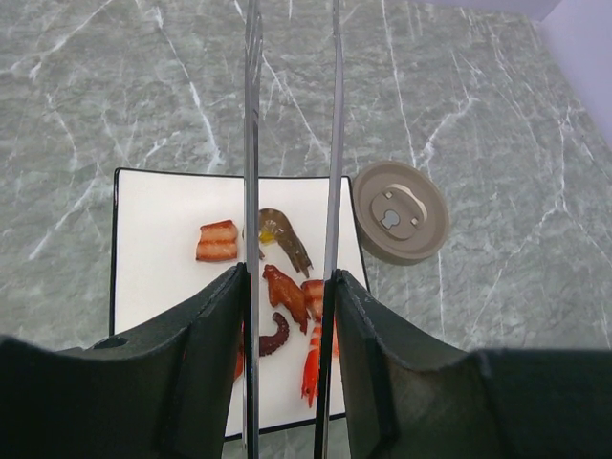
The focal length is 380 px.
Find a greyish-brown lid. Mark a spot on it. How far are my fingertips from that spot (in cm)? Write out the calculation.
Where the fingertips would meet: pixel (289, 276), depth ~ 14.9 cm
Greyish-brown lid: pixel (400, 212), depth ~ 39.1 cm
Ahead = object depth - fingertip depth = 39.1 - 14.9 = 24.2 cm
Right of the fingertips ~ 10.6 cm
Down from the fingertips ~ -3.8 cm
Total distance = sqrt(ahead**2 + right**2 + down**2) = sqrt(24.2**2 + 10.6**2 + (-3.8)**2) = 26.7 cm
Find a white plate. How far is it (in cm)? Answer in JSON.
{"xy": [153, 220], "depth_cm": 30.5}
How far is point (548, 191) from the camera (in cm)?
50.8
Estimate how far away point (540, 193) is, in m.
0.50
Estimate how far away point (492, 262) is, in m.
0.43
